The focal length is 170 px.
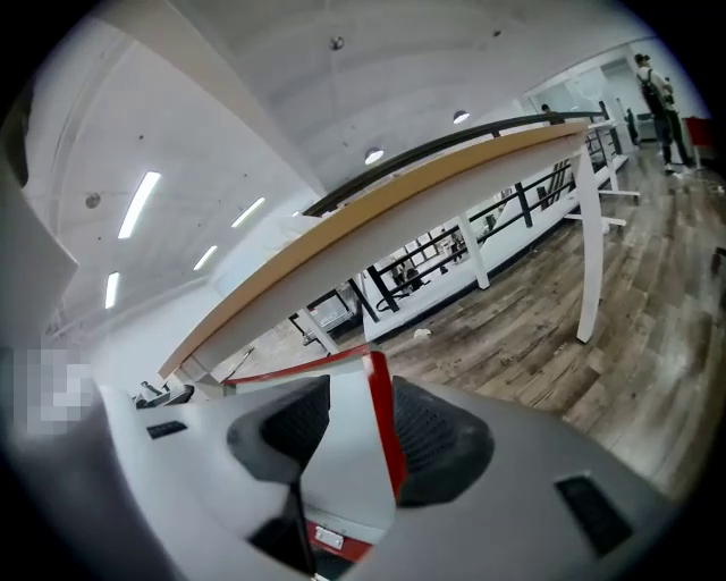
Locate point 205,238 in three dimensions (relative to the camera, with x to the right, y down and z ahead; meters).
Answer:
(-4.588, -1.646, 3.893)

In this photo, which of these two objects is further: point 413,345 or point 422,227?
point 413,345

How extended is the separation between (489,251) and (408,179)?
4.995 ft

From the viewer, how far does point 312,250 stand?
0.179m

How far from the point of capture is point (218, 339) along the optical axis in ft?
0.727

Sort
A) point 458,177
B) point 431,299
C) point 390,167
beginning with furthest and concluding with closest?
point 431,299, point 390,167, point 458,177

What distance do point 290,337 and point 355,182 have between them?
7.512 feet

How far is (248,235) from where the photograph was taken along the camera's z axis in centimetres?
448.5

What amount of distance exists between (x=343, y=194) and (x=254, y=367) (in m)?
2.624

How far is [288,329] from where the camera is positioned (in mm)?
2889

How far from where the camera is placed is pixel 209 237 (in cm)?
391.9

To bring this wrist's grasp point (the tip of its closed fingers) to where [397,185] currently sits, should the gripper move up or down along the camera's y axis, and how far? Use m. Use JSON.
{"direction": "up", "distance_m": 0.169}

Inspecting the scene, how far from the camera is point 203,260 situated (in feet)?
14.268

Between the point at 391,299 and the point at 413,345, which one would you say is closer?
the point at 413,345

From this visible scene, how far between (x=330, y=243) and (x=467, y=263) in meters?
1.416

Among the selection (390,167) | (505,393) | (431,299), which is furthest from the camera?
(431,299)

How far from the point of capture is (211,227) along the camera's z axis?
12.253 feet

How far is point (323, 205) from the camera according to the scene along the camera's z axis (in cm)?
96.2

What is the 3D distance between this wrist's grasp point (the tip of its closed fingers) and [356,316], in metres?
1.461

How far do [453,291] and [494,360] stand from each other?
0.577 metres

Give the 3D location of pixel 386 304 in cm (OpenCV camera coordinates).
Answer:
(21.1, 8.7, 142.5)

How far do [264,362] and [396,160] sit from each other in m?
2.734

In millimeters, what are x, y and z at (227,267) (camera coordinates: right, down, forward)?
(-4402, -898, 4762)

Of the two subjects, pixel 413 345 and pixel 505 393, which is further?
pixel 413 345

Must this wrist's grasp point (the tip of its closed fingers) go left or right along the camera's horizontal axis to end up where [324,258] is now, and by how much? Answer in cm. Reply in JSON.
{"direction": "left", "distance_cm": 3.4}

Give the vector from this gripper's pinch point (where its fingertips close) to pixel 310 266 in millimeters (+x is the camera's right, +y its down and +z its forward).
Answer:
(-52, -86, 85)

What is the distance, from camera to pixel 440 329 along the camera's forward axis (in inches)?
38.88
